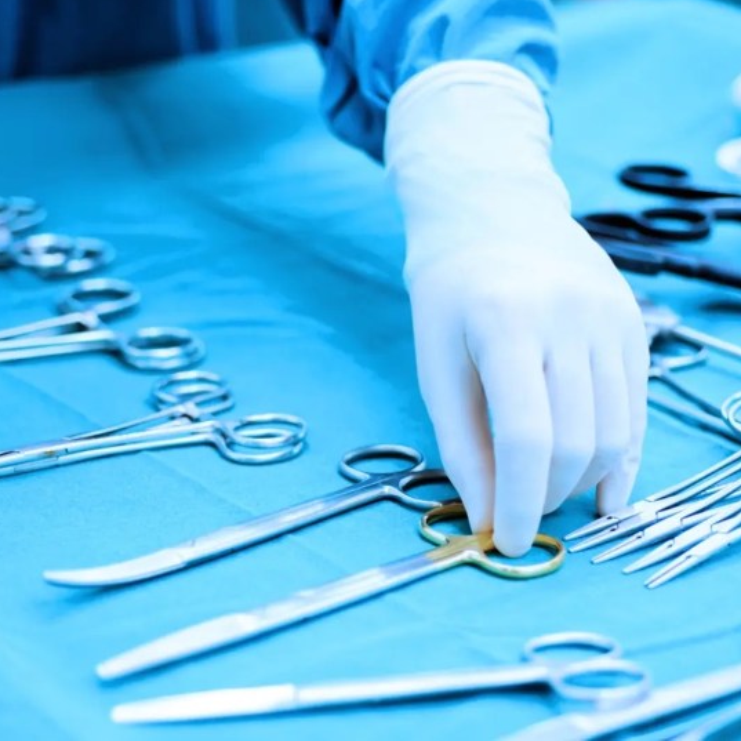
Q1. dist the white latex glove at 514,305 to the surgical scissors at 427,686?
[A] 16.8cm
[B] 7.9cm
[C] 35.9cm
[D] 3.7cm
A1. A

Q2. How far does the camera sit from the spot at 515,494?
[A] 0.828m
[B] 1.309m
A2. A

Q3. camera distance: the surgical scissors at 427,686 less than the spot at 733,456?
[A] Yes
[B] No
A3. A

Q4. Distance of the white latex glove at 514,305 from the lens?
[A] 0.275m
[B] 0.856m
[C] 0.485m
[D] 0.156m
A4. B

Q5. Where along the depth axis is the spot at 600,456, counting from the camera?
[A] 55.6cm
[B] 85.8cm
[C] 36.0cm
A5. B

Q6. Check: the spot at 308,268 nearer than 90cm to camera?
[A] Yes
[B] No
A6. B

